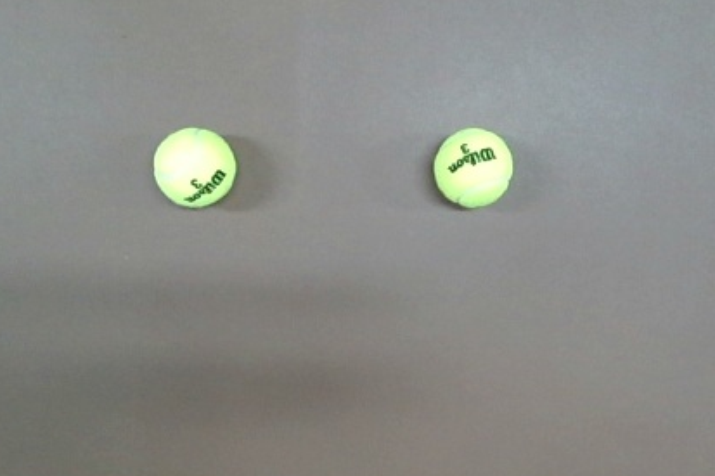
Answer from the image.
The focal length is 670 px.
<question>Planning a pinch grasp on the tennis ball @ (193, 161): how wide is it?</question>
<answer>It's about 66 mm across.</answer>
